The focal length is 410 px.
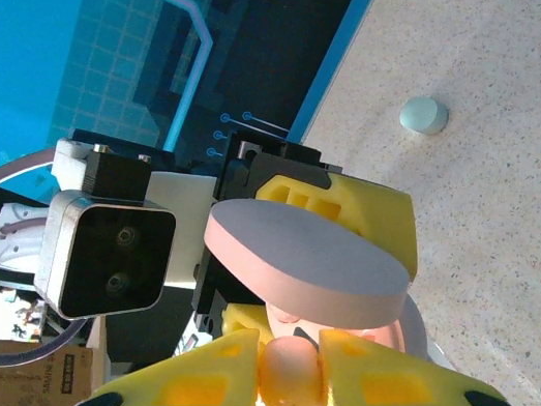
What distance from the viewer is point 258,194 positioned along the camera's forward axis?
154 millimetres

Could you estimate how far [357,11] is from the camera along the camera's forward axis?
70.4 cm

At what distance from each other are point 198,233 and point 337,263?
11.1 cm

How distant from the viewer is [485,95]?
43.0 cm

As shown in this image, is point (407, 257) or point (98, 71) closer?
point (407, 257)

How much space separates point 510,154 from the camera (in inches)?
15.38

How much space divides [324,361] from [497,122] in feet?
1.368

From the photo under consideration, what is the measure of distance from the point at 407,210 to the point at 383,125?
463mm

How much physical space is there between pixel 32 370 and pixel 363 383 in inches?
86.05

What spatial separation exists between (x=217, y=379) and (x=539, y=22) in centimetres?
47.9

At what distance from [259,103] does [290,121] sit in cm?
7.8

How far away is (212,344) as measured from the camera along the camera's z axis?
0.081 m

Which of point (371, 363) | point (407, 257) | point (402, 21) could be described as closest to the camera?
point (371, 363)

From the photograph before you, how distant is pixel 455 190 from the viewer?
0.438m

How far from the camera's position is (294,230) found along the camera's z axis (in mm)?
102

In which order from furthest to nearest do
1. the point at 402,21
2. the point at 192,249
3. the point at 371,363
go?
the point at 402,21, the point at 192,249, the point at 371,363

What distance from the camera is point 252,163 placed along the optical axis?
0.157m

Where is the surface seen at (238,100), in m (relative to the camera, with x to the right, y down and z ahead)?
(-0.060, -0.193, 0.768)

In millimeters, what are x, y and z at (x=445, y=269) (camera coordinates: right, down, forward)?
(187, 71, 426)

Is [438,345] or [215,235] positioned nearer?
[215,235]

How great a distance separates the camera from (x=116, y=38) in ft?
2.145

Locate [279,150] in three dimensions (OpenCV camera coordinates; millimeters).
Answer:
(4, -24, 188)

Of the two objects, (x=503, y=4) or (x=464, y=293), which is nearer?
(x=464, y=293)
